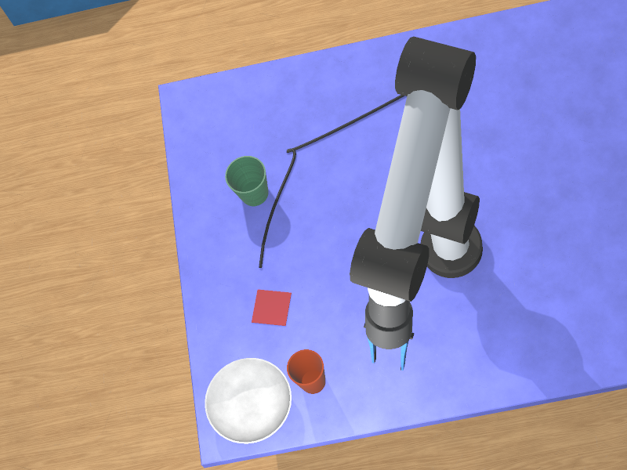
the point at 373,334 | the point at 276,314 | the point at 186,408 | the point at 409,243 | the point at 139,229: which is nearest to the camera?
the point at 409,243

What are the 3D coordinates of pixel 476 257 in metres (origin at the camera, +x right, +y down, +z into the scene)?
(0.320, 0.044, 2.540)

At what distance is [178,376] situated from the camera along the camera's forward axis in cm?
332.6

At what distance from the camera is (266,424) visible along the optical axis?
2.504 meters

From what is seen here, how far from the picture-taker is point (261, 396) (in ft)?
8.304

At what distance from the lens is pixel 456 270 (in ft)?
8.321

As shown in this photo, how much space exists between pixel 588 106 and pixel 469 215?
0.464 metres

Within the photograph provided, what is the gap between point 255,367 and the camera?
2535 millimetres

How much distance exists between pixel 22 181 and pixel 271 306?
129.8cm

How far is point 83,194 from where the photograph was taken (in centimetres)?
358.3

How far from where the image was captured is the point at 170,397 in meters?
3.307

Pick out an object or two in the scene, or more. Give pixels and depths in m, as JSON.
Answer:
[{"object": "tile", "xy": [271, 307], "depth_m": 2.604}, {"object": "bowl", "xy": [248, 400], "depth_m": 2.532}]

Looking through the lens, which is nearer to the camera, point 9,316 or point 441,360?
point 441,360

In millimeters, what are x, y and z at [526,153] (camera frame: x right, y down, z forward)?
(437, -166, 2648)

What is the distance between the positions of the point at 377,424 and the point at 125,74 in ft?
5.358

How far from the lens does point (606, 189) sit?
258.9cm

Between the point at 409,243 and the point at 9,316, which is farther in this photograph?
the point at 9,316

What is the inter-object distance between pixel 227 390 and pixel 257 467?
2.335ft
